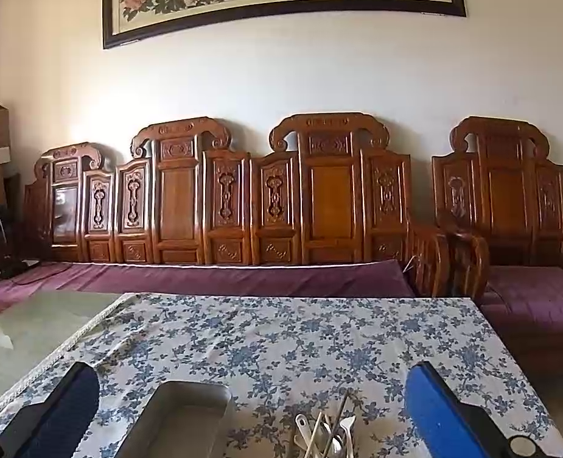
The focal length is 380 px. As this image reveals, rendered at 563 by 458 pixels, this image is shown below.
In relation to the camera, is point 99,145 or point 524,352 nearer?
point 524,352

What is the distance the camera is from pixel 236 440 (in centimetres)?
48.4

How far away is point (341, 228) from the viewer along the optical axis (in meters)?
1.604

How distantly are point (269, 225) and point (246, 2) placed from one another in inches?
42.62

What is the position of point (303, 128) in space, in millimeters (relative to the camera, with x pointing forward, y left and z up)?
(1624, -100, 444)

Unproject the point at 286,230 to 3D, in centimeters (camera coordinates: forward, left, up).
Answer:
(164.2, -2.4, -0.6)

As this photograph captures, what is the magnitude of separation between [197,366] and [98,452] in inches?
10.73

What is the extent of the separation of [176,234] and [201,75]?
0.782m

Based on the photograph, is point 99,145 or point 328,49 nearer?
point 328,49

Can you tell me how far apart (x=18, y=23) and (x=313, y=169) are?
7.034 feet

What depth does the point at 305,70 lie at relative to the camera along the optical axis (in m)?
1.606

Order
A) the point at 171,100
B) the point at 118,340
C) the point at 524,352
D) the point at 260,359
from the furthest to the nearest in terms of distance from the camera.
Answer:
the point at 171,100 → the point at 524,352 → the point at 118,340 → the point at 260,359

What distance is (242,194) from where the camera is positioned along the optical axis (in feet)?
5.507

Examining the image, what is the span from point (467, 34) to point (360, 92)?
62.6cm

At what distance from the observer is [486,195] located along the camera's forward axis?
4.893ft

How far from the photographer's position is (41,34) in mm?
1733

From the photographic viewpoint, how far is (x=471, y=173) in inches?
59.40

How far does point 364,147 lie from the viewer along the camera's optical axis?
1583mm

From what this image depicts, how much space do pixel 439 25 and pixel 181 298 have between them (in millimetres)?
1601

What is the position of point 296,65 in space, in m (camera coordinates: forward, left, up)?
(1.606, -0.079, 0.750)

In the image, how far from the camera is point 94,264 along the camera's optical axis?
1.752 m

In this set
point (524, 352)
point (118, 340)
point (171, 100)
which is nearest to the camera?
point (118, 340)
